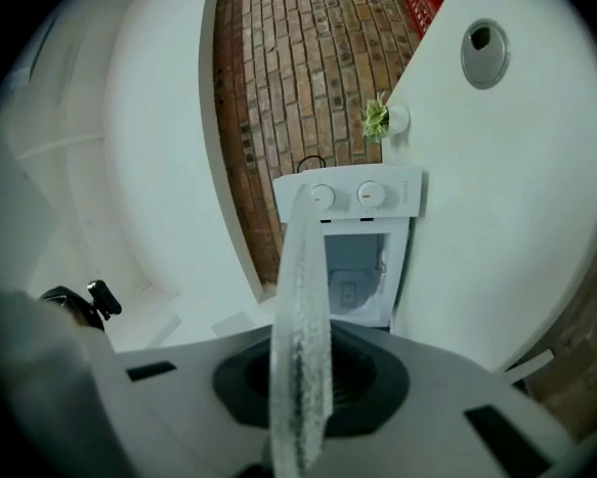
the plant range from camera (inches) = 9
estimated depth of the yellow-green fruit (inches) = no yellow-green fruit in view
